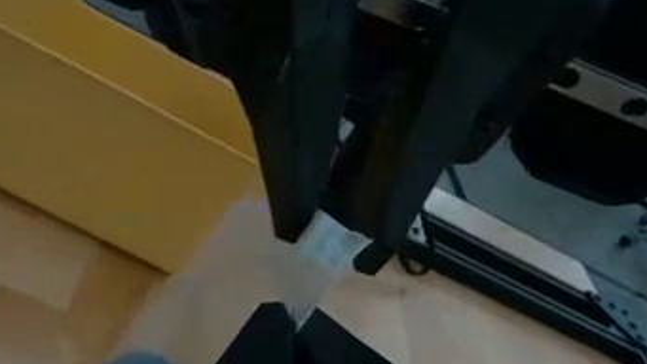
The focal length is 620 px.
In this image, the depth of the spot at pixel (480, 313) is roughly 606 millimeters.
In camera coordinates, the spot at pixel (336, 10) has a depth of 133 millimeters.
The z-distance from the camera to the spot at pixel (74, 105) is 326 millimeters.
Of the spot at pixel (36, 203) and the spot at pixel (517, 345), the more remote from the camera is the spot at pixel (517, 345).
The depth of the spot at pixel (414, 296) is 566 millimeters.
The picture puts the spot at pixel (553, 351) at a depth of 627 millimeters.
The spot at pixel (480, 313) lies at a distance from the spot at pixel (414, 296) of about 82 millimeters.
